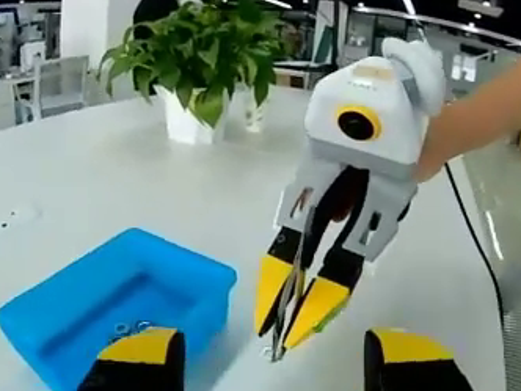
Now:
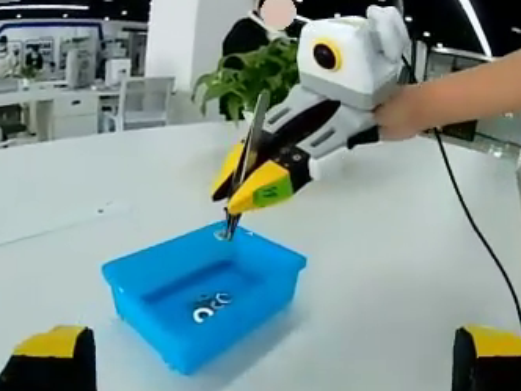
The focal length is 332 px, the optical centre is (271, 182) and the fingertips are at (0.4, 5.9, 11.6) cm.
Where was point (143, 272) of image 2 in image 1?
[46, 310]
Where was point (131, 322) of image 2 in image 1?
[40, 374]
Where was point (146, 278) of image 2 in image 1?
[51, 317]
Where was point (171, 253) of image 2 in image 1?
[80, 277]
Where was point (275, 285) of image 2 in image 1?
[202, 312]
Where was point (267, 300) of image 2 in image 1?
[196, 331]
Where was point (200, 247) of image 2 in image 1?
[113, 262]
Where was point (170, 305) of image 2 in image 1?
[81, 347]
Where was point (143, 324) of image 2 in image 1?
[49, 377]
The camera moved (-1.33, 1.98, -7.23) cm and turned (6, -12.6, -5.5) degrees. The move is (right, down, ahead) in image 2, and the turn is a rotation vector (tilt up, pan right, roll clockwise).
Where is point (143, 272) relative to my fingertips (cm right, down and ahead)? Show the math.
In image 1: (46, 310)
Lens distortion: too large to triangulate
Depth ≈ 30.4 cm
Right of the camera ≈ -12.7 cm
Down from the camera ≈ 8.9 cm
From the fingertips = (right, down, depth) − fingertips = (-12.7, 8.9, 30.4) − (0.4, 5.9, 11.6) = (-13.1, 3.0, 18.8) cm
Is that point where the fingertips would close? no
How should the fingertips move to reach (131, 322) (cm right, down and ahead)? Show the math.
In image 1: (40, 374)
Lens distortion: too large to triangulate
Depth ≈ 25.9 cm
Right of the camera ≈ -12.6 cm
Down from the camera ≈ 12.5 cm
From the fingertips = (right, down, depth) − fingertips = (-12.6, 12.5, 25.9) − (0.4, 5.9, 11.6) = (-13.0, 6.6, 14.3) cm
Is that point where the fingertips would close? no
